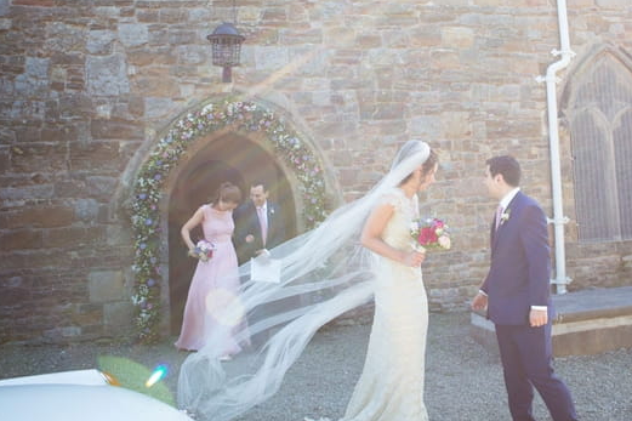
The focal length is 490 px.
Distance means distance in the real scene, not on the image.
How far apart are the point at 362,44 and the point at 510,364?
5.37m

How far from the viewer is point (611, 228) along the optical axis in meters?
8.23

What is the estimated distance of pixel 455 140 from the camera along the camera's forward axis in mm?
7522

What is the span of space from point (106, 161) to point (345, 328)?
13.1ft

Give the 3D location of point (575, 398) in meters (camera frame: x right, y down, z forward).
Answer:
(2.14, 1.55, 4.10)

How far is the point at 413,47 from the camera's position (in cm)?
741

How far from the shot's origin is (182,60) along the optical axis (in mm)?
6706

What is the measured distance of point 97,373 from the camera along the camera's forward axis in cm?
232

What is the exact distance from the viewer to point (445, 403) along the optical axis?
4053mm

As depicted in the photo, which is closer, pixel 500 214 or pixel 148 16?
pixel 500 214

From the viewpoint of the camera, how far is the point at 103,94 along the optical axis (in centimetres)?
651

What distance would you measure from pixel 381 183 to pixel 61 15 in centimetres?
541

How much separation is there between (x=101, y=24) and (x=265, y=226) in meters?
3.54

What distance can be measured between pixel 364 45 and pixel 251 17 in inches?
67.0

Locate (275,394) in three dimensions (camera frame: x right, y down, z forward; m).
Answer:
(-0.36, 1.64, 4.31)

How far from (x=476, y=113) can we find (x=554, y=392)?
545 centimetres

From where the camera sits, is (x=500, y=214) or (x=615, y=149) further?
(x=615, y=149)

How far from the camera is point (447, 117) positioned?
295 inches

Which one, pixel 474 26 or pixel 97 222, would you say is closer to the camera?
pixel 97 222

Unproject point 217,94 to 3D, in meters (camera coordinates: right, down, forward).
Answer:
(-1.39, -1.64, 6.81)

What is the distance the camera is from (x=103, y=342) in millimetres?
6310

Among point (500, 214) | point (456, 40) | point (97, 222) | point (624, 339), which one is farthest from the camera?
point (456, 40)

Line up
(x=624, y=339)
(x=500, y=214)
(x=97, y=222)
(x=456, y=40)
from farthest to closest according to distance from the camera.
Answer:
(x=456, y=40) > (x=97, y=222) > (x=624, y=339) > (x=500, y=214)
